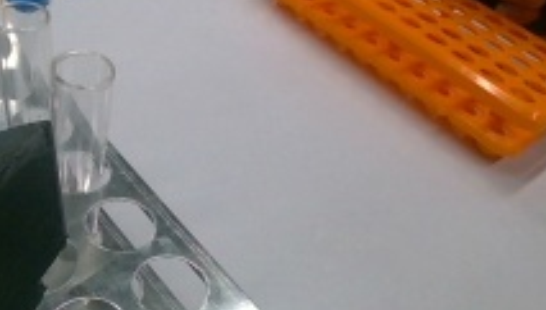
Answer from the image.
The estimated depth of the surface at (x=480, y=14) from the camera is 428 mm.
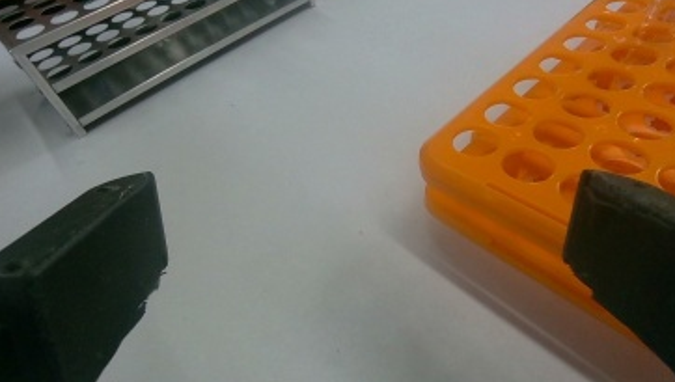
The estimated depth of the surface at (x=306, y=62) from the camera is 324 mm.
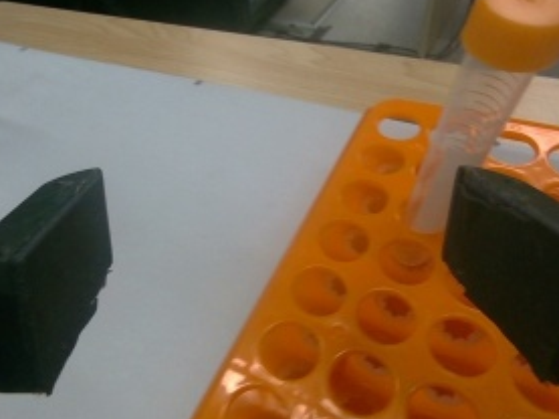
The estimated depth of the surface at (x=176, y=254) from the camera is 223 mm.
